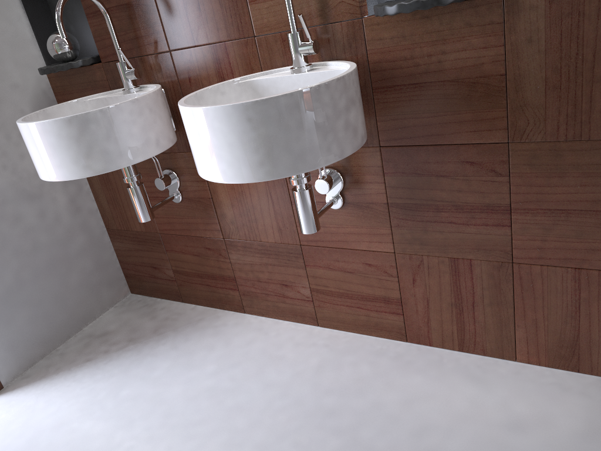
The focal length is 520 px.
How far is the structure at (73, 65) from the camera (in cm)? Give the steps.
Opposite edges: (38, 71), (100, 58)
Actual size ≈ 21.8 cm
Apparent size = √((100 − 38)² + (71 − 58)²) = 63 px
Depth = focal length × actual size / apparent size = 520 × 21.8 / 63 = 179.9 cm
